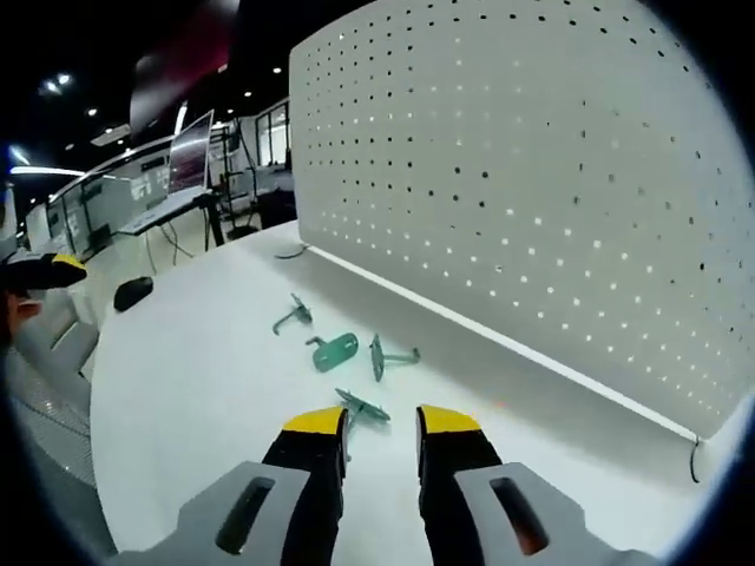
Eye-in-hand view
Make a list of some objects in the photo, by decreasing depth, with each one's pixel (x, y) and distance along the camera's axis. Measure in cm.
- green plastic hook: [301, 313]; 26.6 cm
- green plastic hook: [327, 356]; 19.9 cm
- green plastic hook: [378, 356]; 19.8 cm
- green plastic hook: [356, 407]; 17.0 cm

